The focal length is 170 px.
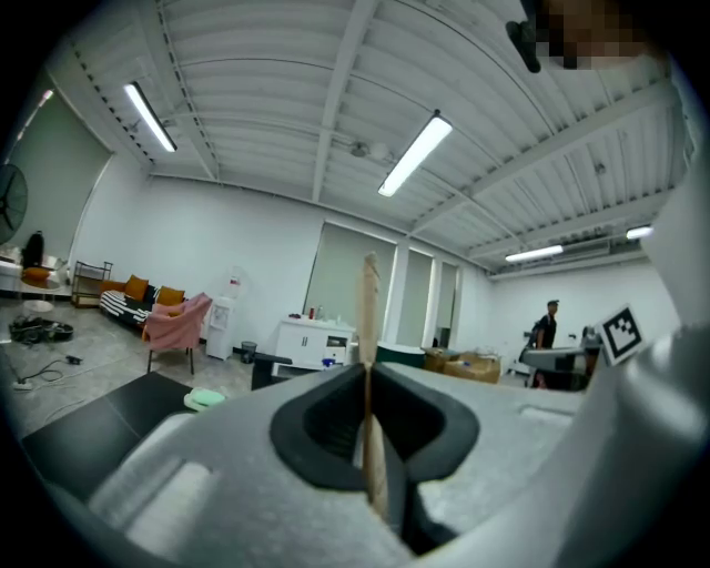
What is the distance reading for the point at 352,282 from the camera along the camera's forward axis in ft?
9.47

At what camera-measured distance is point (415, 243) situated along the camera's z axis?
3340 mm

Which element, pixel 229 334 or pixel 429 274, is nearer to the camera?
pixel 229 334

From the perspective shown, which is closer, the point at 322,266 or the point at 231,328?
the point at 231,328

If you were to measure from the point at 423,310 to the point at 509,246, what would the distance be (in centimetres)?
213.0

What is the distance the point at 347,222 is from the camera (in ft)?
9.62

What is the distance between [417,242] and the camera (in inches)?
132.55

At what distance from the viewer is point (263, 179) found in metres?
2.23

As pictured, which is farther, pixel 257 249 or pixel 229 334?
pixel 257 249

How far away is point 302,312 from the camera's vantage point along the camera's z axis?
8.217 ft

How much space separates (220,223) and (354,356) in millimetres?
3098

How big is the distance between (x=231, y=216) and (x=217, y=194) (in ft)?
1.78

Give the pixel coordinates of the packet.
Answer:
(367, 333)

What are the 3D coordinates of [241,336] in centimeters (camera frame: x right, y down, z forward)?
(-175.7, 79.8, 210.1)

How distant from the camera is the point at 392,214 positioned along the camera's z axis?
2.87 m

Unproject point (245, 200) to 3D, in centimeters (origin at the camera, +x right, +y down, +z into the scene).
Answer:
(-192.0, -138.0, 231.4)

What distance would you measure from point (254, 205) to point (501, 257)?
17.364ft

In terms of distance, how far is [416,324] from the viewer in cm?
322.7
